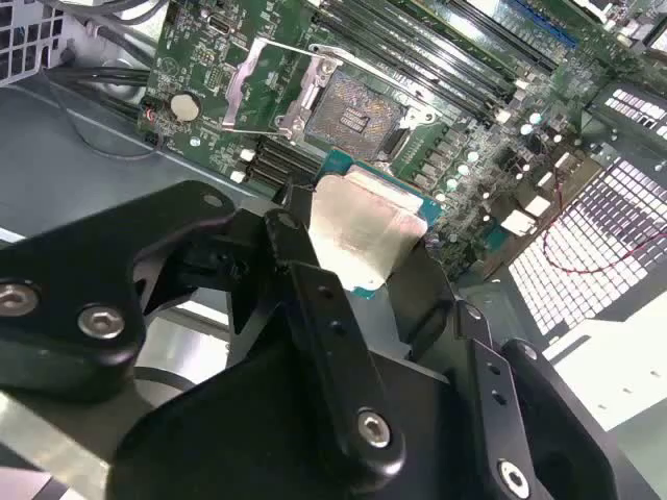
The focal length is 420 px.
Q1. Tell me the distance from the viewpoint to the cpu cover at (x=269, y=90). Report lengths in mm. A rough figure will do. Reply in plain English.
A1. Measured from the camera, the cpu cover at (x=269, y=90) is 295 millimeters away.

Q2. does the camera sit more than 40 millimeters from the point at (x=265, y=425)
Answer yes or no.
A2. Yes

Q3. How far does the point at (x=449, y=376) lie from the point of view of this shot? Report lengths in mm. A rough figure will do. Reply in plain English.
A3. Measured from the camera, the point at (x=449, y=376) is 95 millimeters away.

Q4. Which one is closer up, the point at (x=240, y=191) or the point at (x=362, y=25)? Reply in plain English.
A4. Of the point at (x=240, y=191) and the point at (x=362, y=25), the lower depth value goes to the point at (x=362, y=25).

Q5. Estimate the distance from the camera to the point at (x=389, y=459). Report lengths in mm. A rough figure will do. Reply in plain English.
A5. Relative to the camera, the point at (x=389, y=459) sits at a depth of 58 millimeters.

